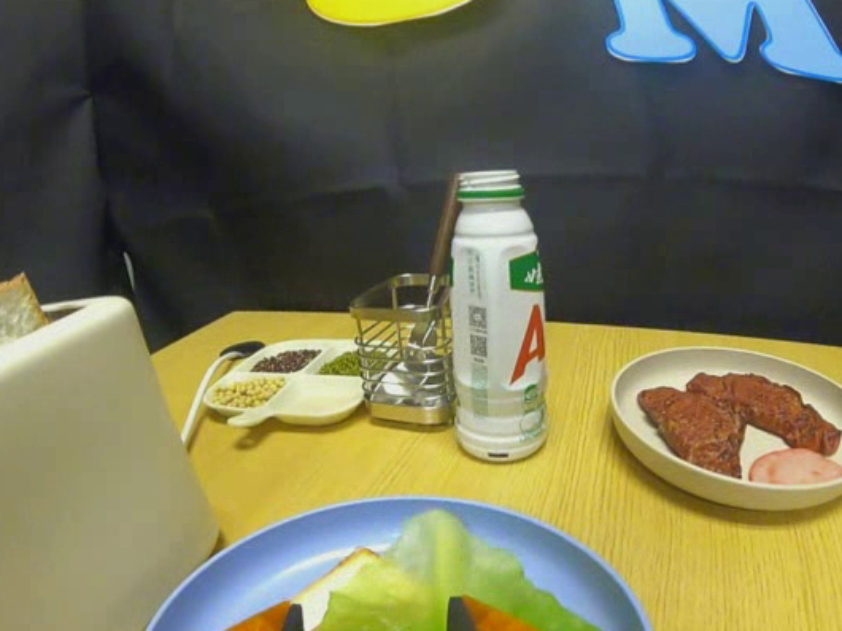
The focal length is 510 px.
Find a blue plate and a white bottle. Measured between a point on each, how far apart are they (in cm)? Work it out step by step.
Blue plate: at (278, 560), depth ≈ 24.5 cm
White bottle: at (498, 274), depth ≈ 28.4 cm
Offset across the image ≈ 21.4 cm
Depth offset = 28.4 - 24.5 = 3.9 cm
Total distance = √(offset across the image² + depth offset²) = √(21.4² + 3.9²) = 21.8 cm
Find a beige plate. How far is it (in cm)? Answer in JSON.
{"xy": [674, 364], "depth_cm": 39.0}
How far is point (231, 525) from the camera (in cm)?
31.2
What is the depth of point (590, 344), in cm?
50.4
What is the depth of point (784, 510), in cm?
23.2
